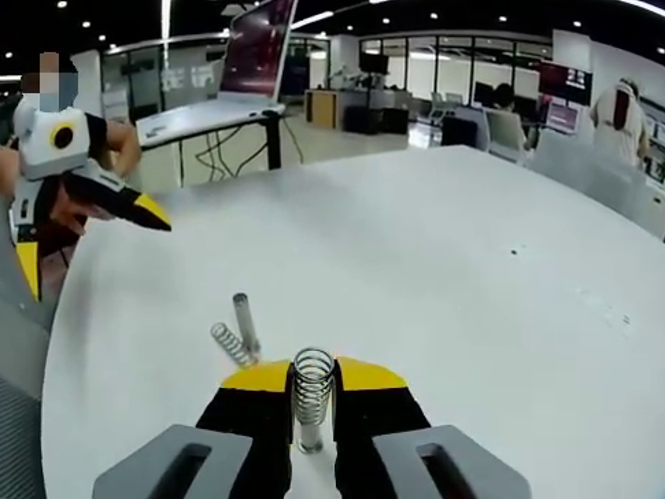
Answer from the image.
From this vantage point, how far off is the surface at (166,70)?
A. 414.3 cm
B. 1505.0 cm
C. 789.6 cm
A. 414.3 cm
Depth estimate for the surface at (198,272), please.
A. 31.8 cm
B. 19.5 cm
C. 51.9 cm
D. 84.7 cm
A. 31.8 cm
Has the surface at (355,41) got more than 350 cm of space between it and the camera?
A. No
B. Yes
B. Yes
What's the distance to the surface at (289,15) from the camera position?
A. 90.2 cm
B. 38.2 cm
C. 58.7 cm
B. 38.2 cm
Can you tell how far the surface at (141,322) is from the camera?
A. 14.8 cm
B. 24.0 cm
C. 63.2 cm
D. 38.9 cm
B. 24.0 cm
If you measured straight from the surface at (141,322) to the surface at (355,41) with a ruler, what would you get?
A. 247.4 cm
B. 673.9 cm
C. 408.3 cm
B. 673.9 cm
